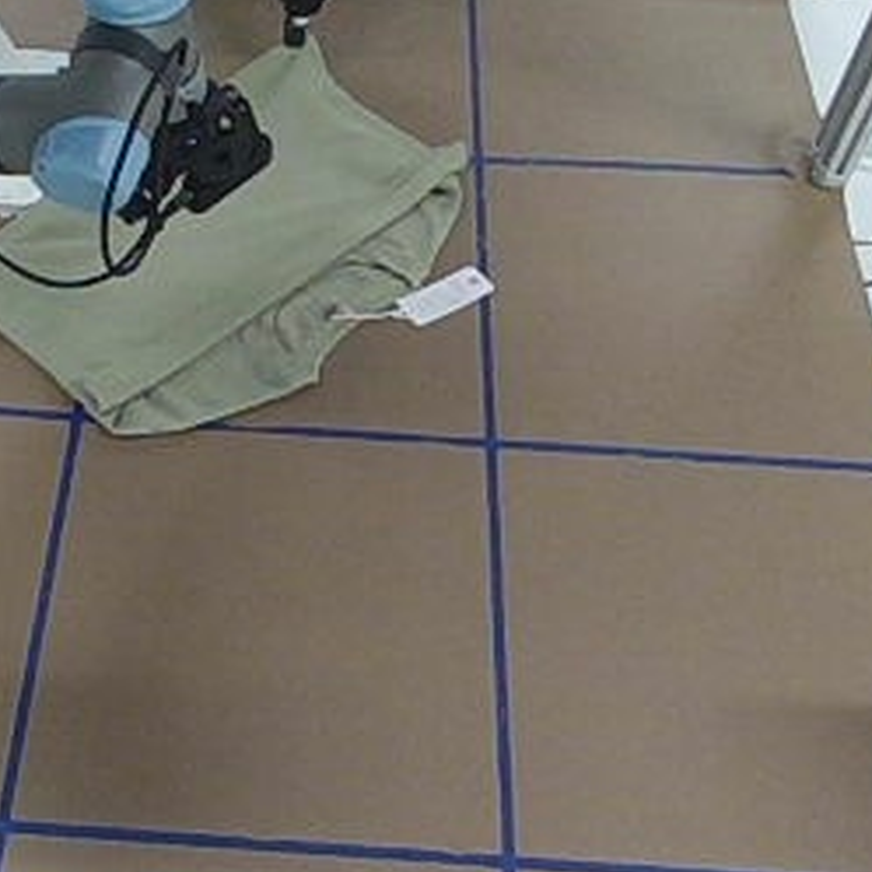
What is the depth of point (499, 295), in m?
1.347
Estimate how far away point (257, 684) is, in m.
1.092
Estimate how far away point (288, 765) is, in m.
1.055
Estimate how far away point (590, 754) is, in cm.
105.7
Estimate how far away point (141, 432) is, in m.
1.232
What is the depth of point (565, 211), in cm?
141.8
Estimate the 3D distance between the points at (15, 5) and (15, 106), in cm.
77.5
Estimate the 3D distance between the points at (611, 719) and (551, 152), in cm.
69.6
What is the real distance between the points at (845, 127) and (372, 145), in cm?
50.0
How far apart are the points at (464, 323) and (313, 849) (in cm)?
56.7
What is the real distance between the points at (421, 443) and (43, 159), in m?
0.489
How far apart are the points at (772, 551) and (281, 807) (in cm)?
50.9
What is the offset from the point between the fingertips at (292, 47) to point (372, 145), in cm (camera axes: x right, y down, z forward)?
9.0, 12.6, -4.3
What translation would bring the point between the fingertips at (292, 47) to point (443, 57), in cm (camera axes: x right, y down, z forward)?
18.5, -0.4, 5.2
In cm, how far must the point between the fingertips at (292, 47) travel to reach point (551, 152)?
32.6
